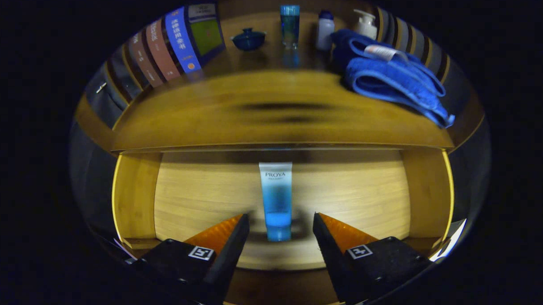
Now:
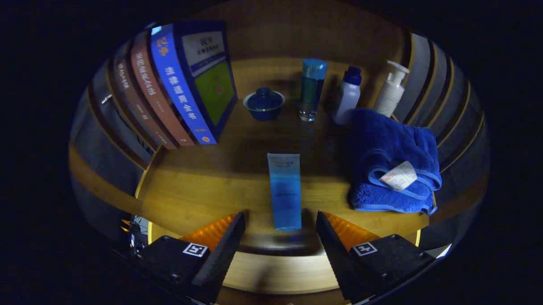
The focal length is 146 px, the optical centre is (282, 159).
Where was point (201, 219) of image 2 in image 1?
[163, 120]
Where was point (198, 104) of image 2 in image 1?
[190, 38]
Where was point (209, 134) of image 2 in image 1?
[195, 61]
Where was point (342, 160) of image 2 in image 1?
[328, 66]
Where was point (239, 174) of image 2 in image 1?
[217, 78]
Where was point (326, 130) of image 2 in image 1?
[309, 54]
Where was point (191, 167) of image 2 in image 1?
[172, 88]
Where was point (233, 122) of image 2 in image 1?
[219, 58]
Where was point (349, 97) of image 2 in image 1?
[326, 27]
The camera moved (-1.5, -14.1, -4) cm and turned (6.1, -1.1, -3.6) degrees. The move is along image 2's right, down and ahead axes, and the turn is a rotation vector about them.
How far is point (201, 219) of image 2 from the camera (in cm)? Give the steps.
In image 1: (163, 120)
Lens distortion: too large to triangulate
Estimated depth ≈ 16.3 cm
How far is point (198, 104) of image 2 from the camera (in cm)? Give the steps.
In image 1: (190, 38)
Lens distortion: too large to triangulate
Estimated depth ≈ 16.8 cm
